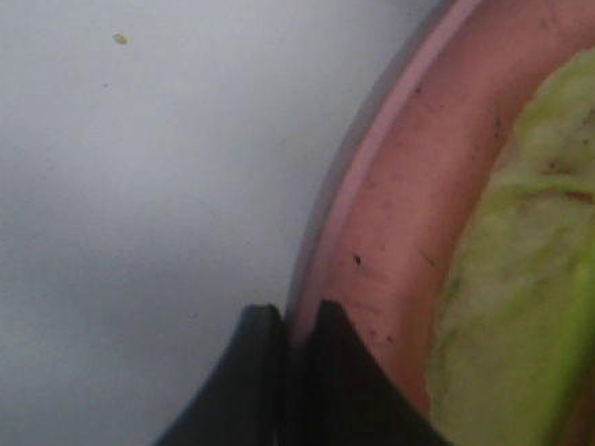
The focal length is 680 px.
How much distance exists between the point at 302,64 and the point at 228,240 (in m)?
0.068

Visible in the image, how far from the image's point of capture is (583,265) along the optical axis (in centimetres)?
12.9

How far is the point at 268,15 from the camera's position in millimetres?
227

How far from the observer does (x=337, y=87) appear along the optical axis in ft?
0.798

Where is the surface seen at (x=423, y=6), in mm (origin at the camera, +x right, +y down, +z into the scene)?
(46, -79, 245)

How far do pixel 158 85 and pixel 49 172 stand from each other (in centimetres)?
4.5

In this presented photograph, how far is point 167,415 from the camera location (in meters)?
0.259

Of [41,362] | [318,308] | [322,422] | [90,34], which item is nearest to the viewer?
[322,422]

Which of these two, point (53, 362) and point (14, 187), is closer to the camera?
point (14, 187)

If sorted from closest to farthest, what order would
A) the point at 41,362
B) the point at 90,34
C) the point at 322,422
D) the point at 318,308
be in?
the point at 322,422, the point at 318,308, the point at 90,34, the point at 41,362

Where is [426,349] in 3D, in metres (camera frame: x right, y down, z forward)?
(0.025, 0.025, 0.137)

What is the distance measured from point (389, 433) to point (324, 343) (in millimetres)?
24

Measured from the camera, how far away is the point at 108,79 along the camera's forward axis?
217mm

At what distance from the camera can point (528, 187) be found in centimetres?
13.1

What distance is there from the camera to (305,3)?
0.756ft

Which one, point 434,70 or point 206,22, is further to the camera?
point 206,22

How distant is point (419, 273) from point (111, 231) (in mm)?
132

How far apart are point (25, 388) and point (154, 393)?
4.5 cm

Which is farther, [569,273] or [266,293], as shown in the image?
[266,293]

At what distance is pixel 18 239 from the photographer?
0.730 ft

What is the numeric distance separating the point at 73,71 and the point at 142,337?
9.6cm

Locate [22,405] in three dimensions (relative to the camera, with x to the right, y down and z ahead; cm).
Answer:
(-9.4, 6.2, 23.9)

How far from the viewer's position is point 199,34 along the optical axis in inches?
8.73
